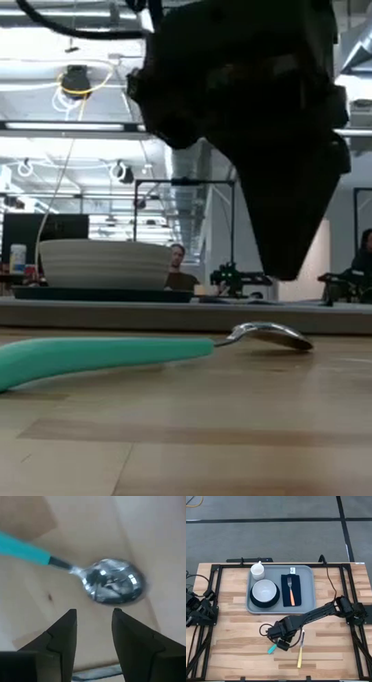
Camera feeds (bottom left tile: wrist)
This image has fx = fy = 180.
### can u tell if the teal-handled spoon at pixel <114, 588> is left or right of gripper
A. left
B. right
B. right

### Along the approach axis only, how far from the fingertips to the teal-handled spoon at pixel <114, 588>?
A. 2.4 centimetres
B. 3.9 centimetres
B. 3.9 centimetres

